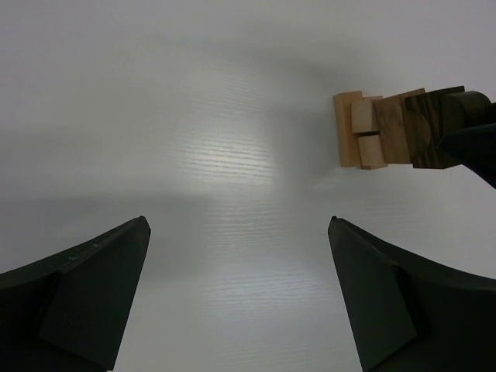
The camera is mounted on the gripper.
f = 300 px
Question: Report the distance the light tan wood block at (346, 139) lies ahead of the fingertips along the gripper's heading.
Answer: ~0.149 meters

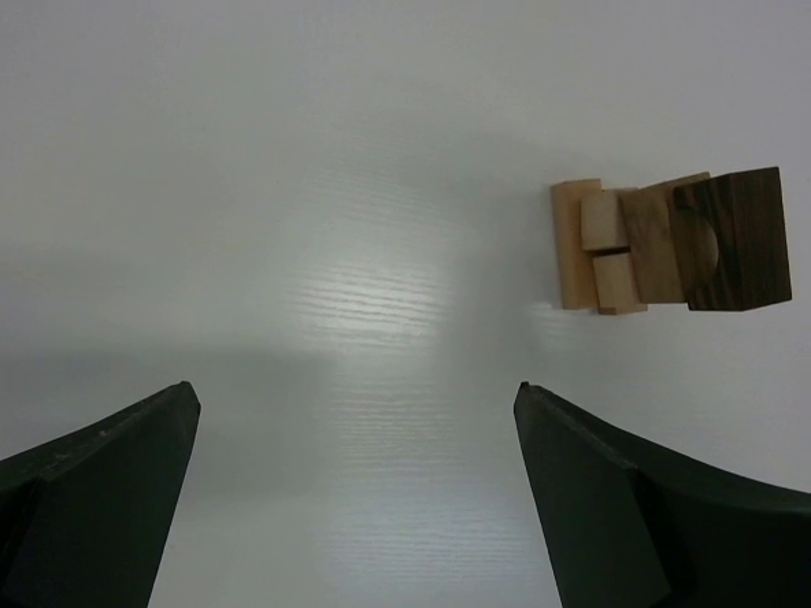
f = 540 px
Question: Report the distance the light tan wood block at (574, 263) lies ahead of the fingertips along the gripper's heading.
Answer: ~0.146 meters

